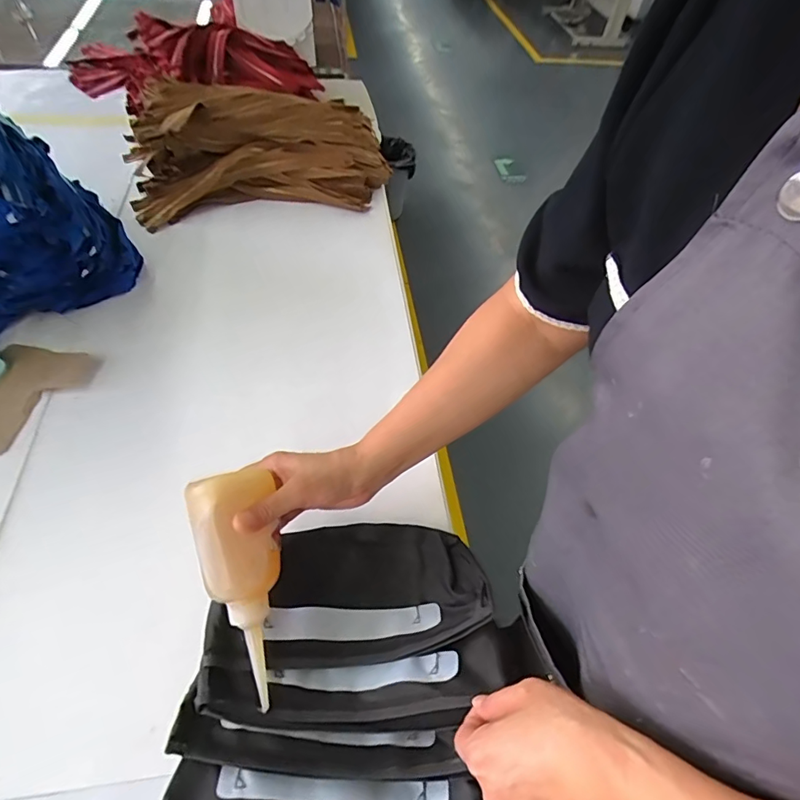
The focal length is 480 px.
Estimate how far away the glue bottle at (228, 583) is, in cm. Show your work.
Opposite edges: (247, 467), (264, 713)
Physical size ≈ 19.7 cm
Size in pixels = √((264 − 247)² + (713 − 467)²) = 247 px
Depth = focal length × physical size ÷ size in pixels = 480 × 19.7 ÷ 247 = 38.3 cm
